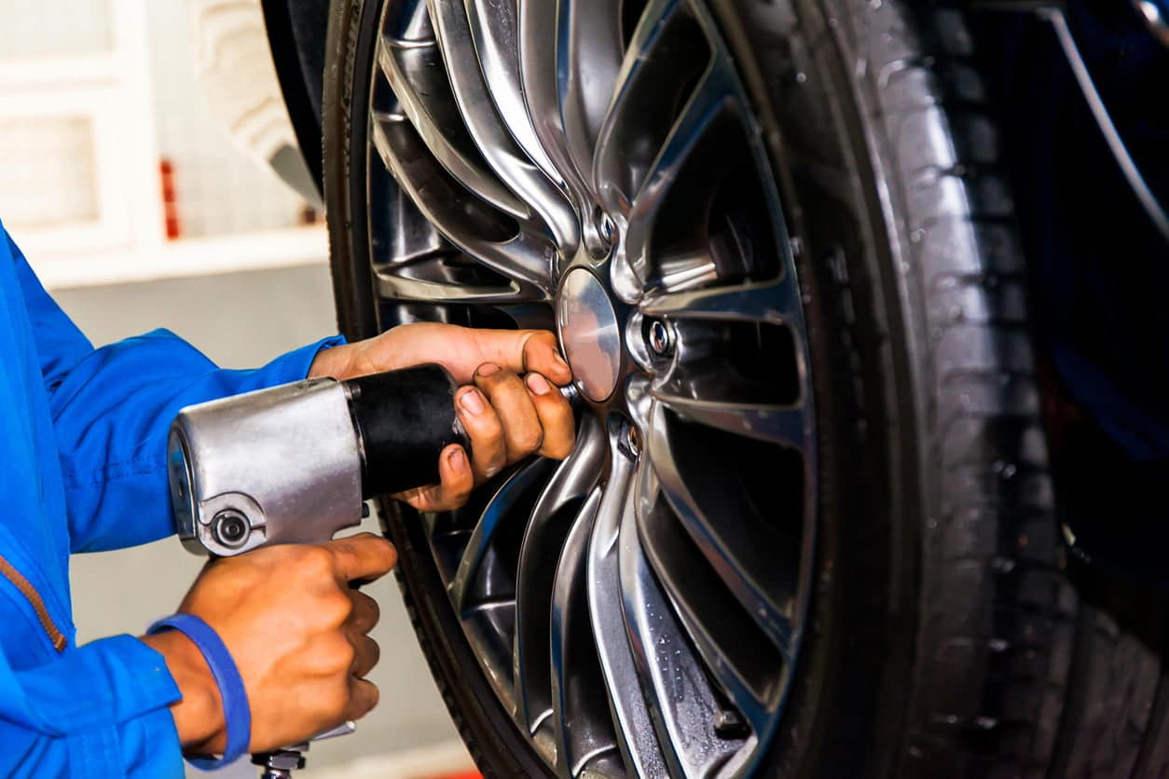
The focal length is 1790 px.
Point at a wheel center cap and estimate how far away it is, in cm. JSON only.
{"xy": [589, 333], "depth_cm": 97.6}
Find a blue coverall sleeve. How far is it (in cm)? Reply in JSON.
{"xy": [128, 416], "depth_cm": 108.7}
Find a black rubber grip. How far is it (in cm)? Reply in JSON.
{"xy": [404, 427], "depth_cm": 97.1}
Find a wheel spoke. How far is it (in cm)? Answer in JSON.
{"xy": [543, 567], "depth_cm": 106.3}
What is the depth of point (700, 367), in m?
0.921
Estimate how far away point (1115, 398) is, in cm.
75.7
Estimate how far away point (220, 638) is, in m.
0.922
